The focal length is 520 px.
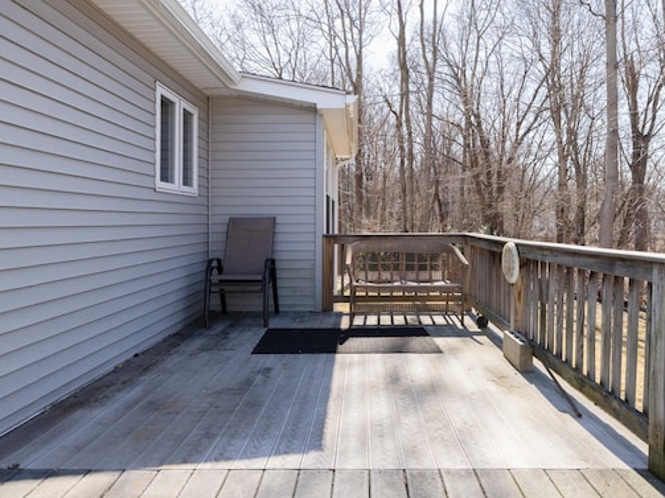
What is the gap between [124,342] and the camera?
3883 millimetres

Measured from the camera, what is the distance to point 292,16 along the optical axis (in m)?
14.9

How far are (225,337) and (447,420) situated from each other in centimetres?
253

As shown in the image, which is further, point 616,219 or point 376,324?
point 616,219

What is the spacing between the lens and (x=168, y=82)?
15.2 feet

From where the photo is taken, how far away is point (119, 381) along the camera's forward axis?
3.41 metres

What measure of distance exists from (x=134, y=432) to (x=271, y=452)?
0.75 meters

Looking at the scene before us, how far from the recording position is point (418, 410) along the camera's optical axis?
2.86 metres

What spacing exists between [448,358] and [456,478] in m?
1.90

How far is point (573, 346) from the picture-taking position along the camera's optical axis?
3197 millimetres

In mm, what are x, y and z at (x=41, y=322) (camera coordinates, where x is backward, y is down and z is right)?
(-2880, 411, -1617)

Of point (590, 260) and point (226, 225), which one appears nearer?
point (590, 260)

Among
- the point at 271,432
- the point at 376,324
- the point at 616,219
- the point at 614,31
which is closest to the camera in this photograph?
the point at 271,432

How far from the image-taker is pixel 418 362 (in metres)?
3.82

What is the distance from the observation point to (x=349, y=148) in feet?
30.5

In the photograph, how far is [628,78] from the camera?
1230 centimetres

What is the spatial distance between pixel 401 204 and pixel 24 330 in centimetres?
1393

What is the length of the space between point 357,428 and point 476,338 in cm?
232

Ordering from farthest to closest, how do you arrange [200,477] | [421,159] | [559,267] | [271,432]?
[421,159]
[559,267]
[271,432]
[200,477]

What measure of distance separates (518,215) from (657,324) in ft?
39.3

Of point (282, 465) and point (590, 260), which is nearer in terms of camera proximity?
point (282, 465)

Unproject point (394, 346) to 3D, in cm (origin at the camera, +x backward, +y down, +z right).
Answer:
(-432, 81, 52)

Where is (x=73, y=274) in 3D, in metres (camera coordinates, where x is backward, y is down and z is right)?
(-3.18, 0.15, -1.60)
